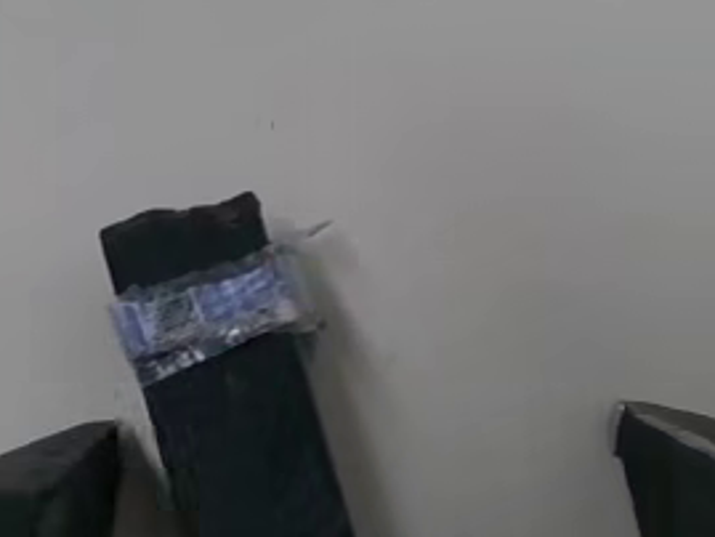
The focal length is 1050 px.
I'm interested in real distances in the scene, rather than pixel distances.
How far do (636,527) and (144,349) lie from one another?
0.056 meters

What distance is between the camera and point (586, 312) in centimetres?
11.8

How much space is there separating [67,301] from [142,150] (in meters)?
0.019

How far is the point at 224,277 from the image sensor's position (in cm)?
9.6

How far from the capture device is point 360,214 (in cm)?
11.8

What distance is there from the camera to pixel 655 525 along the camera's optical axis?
0.098 m

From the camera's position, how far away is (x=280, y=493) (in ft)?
0.302

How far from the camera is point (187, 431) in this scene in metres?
0.093

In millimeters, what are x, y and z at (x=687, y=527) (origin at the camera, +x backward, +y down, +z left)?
(-89, 22, -28)

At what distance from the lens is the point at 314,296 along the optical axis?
0.379ft

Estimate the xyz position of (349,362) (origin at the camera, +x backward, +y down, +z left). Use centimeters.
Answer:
(-11.4, 1.0, 0.1)

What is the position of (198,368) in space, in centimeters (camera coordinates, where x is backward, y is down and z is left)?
(-9.4, 0.9, 1.5)

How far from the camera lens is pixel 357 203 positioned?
11.8cm

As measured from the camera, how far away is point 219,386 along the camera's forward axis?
0.308 feet
